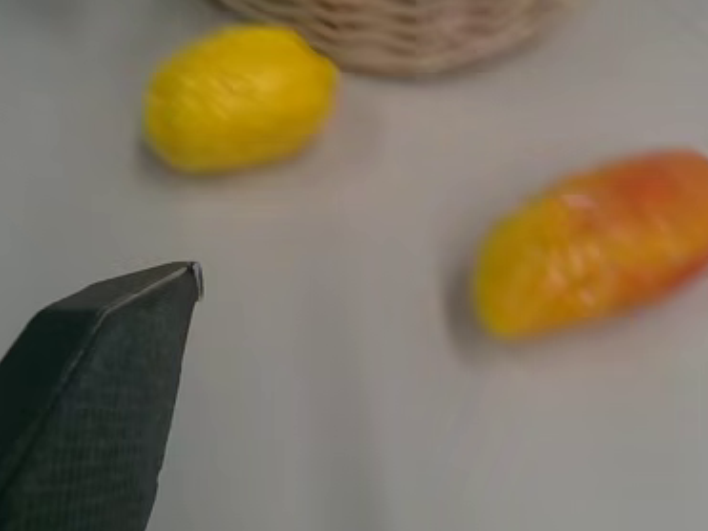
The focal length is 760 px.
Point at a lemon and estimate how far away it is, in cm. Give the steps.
Pixel: (239, 100)
Edge pixels: (145, 98), (333, 98)
Apparent size = 333 - 145 = 188 px
Physical size ≈ 6.9 cm
Distance from the camera = focal length * physical size / apparent size = 760 * 6.9 / 188 = 27.9 cm
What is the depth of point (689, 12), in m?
0.40
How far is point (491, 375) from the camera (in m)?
0.27
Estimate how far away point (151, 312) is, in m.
0.09
